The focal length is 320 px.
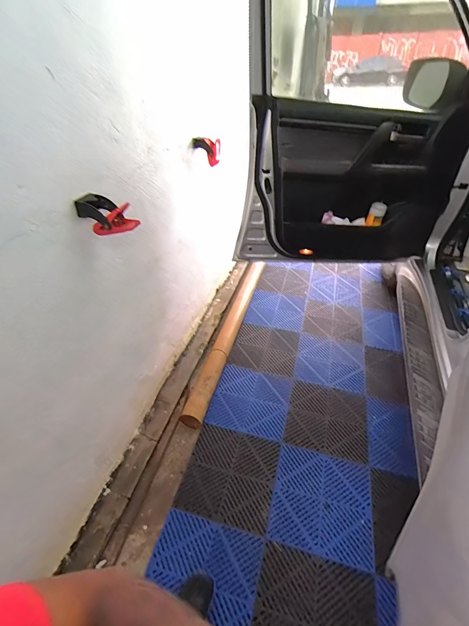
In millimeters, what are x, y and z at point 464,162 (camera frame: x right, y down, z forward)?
(1100, -724, 1527)

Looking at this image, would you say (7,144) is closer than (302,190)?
Yes

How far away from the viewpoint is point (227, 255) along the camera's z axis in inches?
99.39

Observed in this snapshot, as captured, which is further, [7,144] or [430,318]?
[430,318]

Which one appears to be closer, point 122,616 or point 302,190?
point 122,616

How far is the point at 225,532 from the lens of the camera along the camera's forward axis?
1258mm

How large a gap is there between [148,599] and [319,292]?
2.316 metres

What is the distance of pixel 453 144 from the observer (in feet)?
4.663

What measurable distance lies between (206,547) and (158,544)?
181mm

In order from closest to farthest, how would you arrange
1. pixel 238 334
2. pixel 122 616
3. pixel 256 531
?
pixel 122 616 < pixel 256 531 < pixel 238 334

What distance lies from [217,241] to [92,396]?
4.768 ft

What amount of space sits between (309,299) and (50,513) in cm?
186.5

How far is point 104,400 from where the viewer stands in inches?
51.49

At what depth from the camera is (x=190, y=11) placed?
1.361 metres

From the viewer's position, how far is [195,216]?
6.668 ft

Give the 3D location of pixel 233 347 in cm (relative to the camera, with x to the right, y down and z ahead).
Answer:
(-0.8, 21.4, 200.6)

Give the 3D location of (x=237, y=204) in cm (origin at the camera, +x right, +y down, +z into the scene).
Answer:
(2.0, -73.8, 215.5)

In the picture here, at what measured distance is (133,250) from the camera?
1.322 metres

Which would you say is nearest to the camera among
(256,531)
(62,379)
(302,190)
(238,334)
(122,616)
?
(122,616)

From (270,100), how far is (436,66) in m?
0.735

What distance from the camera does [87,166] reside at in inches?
40.67

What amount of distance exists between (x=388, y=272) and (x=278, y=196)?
1393 millimetres

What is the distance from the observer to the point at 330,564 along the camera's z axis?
46.92 inches
